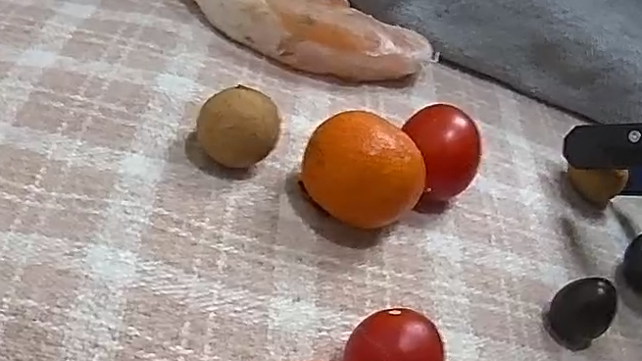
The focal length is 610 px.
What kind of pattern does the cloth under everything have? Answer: It has a pink and white checked pattern.
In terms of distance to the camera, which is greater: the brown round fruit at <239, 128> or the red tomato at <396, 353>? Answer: brown round fruit
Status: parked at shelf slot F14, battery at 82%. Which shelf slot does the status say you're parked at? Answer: The status says I'm parked at shelf slot F14.
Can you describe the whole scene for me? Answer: An orange citrus fruit sits near the middle of a pink and white checked cloth, with a red tomato beside it, another at the bottom edge and a round brown fruit to the left. On the right, a black gripper tip partly covers another brownish item, with dark oval items below it. At the top are a pale item that looks wrapped in clear plastic and a grey cloth.
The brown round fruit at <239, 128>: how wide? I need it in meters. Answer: 0.025
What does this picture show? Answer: It shows several small round fruits and tomatoes scattered on a checked cloth, with a dark gripper tip reaching in from the right.
